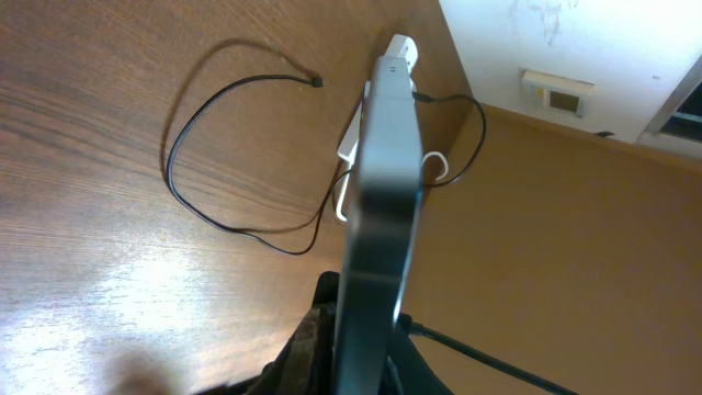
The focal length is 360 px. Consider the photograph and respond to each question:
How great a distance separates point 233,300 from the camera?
49.9 centimetres

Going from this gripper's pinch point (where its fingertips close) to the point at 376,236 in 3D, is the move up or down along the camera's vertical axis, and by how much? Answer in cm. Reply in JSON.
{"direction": "up", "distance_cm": 2.8}

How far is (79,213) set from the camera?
0.29m

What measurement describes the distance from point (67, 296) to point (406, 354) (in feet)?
1.21

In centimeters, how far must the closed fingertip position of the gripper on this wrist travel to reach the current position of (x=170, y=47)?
30.1

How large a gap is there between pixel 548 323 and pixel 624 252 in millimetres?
213

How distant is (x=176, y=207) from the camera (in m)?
0.37

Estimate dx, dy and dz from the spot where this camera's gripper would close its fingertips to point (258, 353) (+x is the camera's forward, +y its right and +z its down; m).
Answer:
(0.517, -0.160, 0.235)

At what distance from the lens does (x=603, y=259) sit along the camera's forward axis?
0.75 meters

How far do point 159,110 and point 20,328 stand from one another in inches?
8.52

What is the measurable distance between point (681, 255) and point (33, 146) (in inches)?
39.36

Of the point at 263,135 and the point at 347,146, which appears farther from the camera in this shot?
the point at 347,146

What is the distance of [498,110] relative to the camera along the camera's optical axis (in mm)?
925

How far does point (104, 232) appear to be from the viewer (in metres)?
0.32

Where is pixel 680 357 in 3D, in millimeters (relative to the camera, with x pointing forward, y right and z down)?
(661, 615, 297)

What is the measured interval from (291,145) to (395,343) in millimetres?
415

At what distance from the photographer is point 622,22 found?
18.30 inches

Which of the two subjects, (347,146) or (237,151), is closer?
(237,151)

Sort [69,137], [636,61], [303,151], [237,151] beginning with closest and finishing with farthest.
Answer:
1. [69,137]
2. [237,151]
3. [303,151]
4. [636,61]

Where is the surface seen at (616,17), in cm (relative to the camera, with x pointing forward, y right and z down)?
(45.9, 34.6, -23.6)

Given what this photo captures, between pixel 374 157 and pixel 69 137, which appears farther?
pixel 69 137

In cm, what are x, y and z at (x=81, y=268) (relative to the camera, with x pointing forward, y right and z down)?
(31.5, -24.1, 6.3)

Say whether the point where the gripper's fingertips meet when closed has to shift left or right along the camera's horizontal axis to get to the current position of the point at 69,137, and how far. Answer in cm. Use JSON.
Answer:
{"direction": "left", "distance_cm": 21.4}

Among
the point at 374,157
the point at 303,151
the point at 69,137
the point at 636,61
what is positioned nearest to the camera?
the point at 374,157

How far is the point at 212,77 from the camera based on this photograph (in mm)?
339

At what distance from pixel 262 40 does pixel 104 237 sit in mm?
243

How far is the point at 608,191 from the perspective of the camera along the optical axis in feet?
2.55
